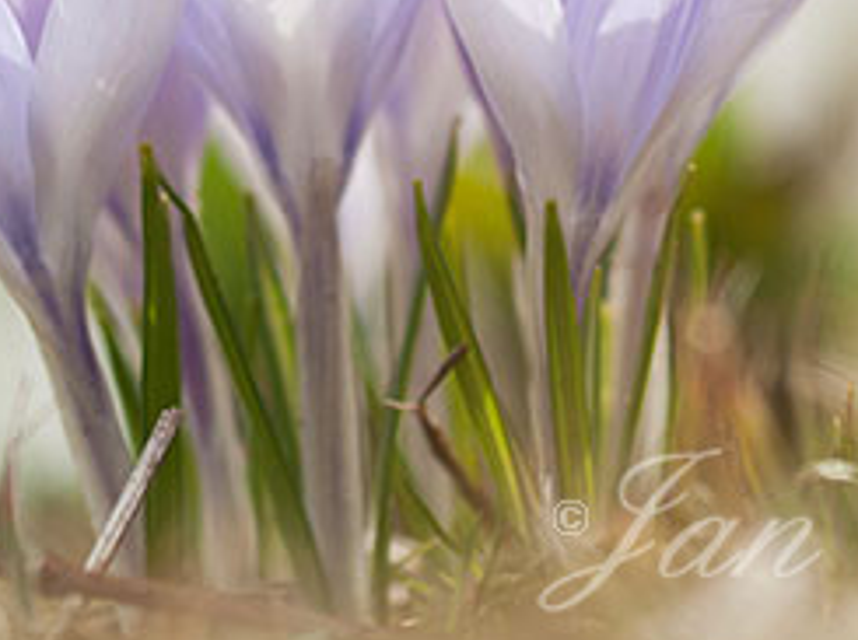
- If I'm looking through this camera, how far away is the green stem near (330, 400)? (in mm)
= 280
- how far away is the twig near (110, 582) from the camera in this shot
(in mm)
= 257
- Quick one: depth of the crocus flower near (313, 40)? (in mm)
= 271
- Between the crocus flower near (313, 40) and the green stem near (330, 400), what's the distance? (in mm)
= 39
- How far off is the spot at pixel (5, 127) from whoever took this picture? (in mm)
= 270
